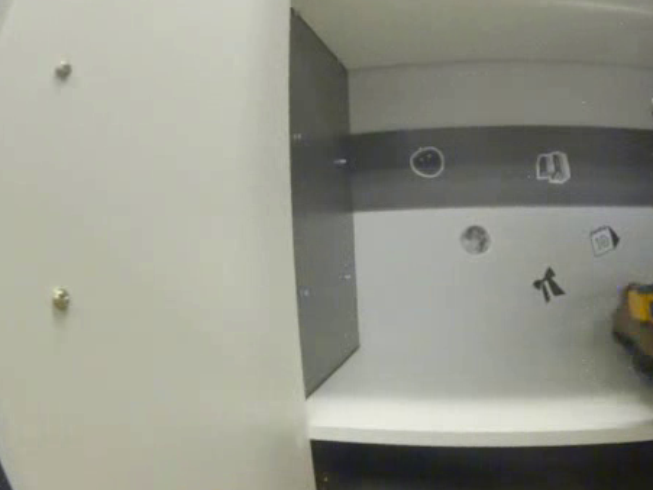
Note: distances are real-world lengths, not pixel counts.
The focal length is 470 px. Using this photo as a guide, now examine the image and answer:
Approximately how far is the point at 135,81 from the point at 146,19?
0.042 m

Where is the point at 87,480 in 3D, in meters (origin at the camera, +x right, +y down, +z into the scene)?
(-0.097, 0.099, 0.141)

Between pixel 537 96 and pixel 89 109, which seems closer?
pixel 89 109

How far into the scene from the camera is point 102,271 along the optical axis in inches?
6.73

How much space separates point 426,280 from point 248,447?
0.379 metres

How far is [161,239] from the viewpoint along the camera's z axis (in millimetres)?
209

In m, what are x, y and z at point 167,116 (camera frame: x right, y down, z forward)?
(-0.080, -0.075, 0.216)

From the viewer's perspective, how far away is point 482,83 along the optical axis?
22.26 inches

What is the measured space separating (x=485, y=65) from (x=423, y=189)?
0.722 ft

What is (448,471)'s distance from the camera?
554 mm

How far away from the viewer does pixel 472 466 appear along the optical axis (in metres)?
0.558

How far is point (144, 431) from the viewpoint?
179 millimetres

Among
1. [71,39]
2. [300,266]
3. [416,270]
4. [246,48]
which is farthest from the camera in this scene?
[416,270]

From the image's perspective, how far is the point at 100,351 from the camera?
16.5 centimetres

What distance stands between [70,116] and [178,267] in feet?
0.330

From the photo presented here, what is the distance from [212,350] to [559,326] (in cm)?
47.5

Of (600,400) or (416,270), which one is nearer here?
(600,400)

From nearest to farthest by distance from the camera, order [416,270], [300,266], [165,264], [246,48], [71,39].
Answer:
[71,39] → [165,264] → [246,48] → [300,266] → [416,270]

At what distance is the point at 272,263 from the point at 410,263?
0.302 m

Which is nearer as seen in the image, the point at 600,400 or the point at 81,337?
the point at 81,337

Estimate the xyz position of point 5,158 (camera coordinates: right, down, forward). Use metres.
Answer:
(-0.109, -0.037, 0.127)

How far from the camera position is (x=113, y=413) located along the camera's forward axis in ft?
0.538

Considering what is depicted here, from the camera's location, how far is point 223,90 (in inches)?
10.54
